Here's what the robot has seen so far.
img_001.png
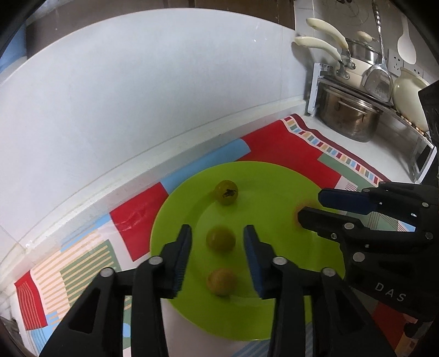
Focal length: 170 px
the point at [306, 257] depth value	152 millimeters
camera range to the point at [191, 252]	166 millimeters
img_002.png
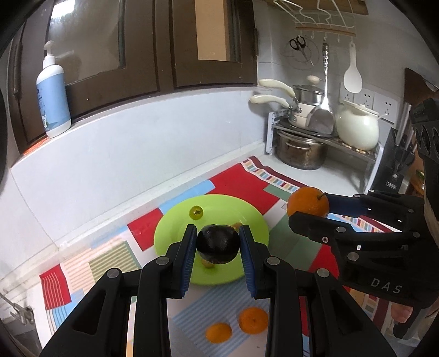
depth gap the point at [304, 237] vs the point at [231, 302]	89 millimeters
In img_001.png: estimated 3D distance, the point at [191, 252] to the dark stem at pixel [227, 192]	79 millimeters
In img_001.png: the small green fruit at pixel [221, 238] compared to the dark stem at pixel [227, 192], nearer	The small green fruit
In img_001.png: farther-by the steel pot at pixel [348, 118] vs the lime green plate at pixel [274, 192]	87 millimeters
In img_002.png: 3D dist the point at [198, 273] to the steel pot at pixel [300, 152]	465 millimeters
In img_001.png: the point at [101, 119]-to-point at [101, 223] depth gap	38 millimeters
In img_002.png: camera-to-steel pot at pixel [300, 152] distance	495 millimeters
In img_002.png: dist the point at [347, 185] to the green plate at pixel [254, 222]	380 millimeters
